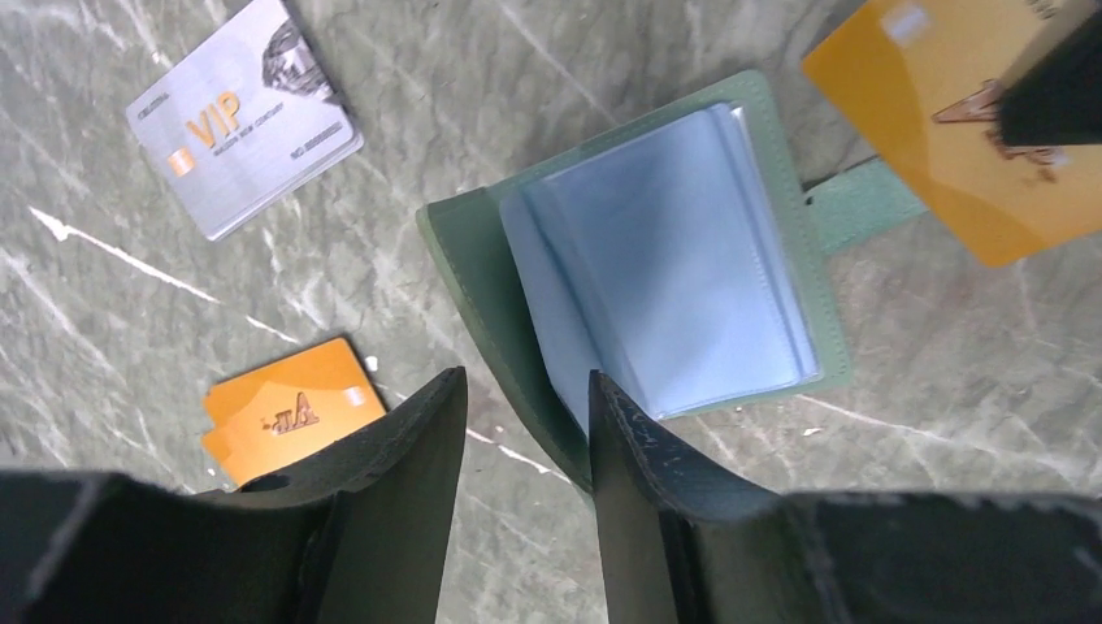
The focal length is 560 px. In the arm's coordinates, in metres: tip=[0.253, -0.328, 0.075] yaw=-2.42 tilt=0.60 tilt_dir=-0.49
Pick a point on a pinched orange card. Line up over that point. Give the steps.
Pinched orange card: at (296, 403)
Where the gripper would land: (574, 309)
Offset right in the picture ~ -0.126 m
Offset up in the picture ~ -0.056 m
Picture right, in the arm's axes = (cos(yaw), sin(yaw)) = (cos(-2.42), sin(-2.42)) = (-0.751, -0.661)
Picture up, in the arm's axes = (-sin(yaw), cos(yaw)) = (0.661, -0.751)
Move = offset right * picture right + offset up * picture up = -0.126 * (-0.751, -0.661) + (-0.056) * (0.661, -0.751) = (0.058, 0.125) m
New position = tip + move = (0.253, -0.328) + (0.058, 0.125) = (0.311, -0.203) m
Distance to move = sqrt(0.058**2 + 0.125**2) = 0.138 m
Lined up to begin with (within 0.02 m)? 0.138 >= 0.02, so no
